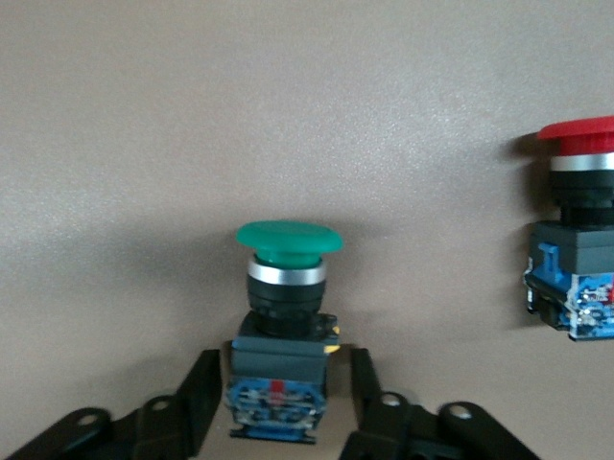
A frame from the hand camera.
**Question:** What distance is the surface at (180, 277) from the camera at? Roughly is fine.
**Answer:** around 16 cm

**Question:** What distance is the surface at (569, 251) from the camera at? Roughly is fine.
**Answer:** around 13 cm

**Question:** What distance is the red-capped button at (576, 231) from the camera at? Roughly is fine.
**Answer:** around 13 cm

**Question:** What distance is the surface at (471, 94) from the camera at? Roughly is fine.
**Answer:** around 15 cm

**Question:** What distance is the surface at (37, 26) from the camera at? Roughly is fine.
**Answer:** around 15 cm

